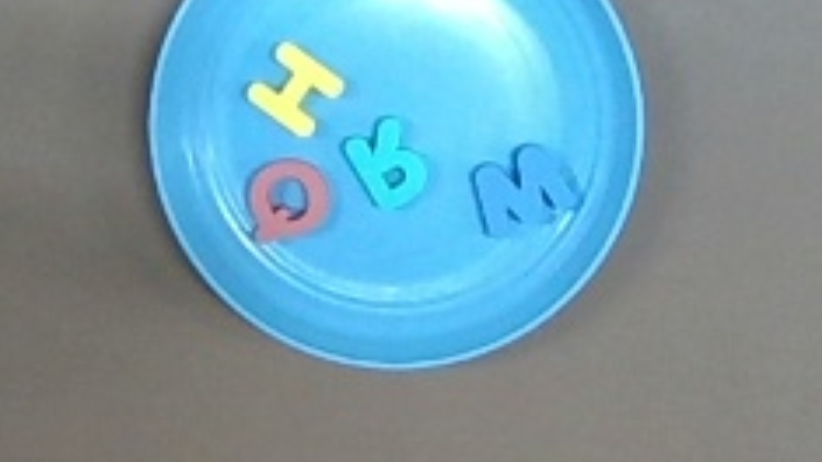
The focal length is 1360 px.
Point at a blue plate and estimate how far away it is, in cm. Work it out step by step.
Pixel: (400, 96)
Edge pixels: (152, 126), (641, 126)
Apparent span = 641 - 152 = 489 px
Real span ≈ 19.8 cm
Depth = focal length × real span / apparent span = 1360 × 19.8 / 489 = 55.1 cm
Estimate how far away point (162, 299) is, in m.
0.58
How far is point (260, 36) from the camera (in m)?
0.56
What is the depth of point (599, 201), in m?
0.56
